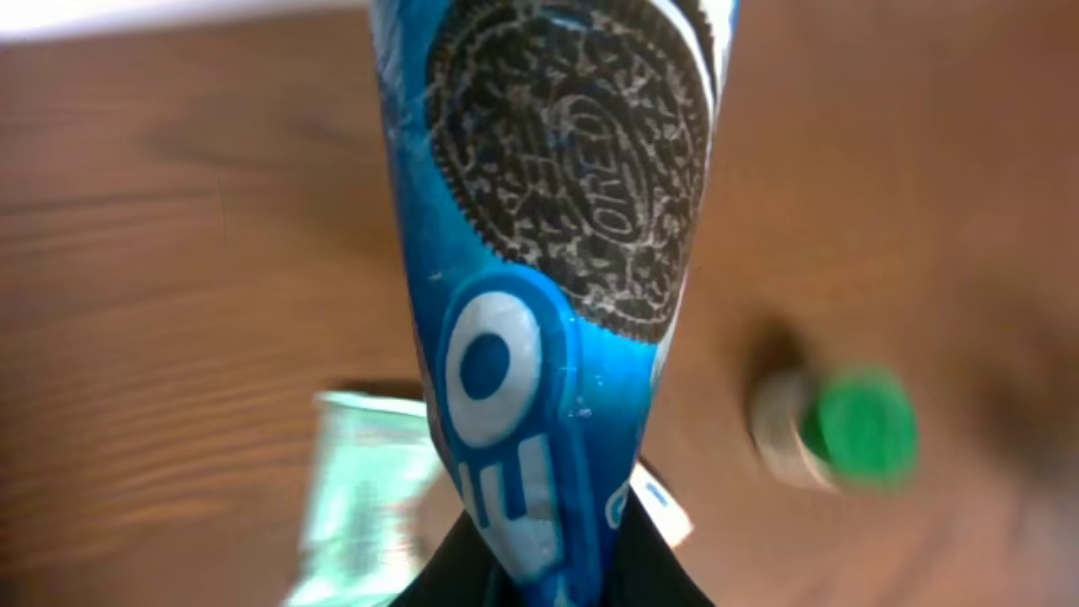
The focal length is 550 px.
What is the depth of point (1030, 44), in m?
0.531
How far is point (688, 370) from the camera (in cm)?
39.8
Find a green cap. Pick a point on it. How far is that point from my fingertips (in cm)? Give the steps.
Where the fingertips would meet: at (538, 497), depth ≈ 9.5 cm
Green cap: at (860, 424), depth ≈ 31.8 cm
Ahead = object depth - fingertip depth = 31.8 - 9.5 = 22.3 cm
Right of the fingertips ≈ 18.6 cm
Down from the fingertips ≈ 3.7 cm
Distance = sqrt(ahead^2 + right^2 + down^2) = sqrt(22.3^2 + 18.6^2 + 3.7^2) = 29.3 cm
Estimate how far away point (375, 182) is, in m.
0.385
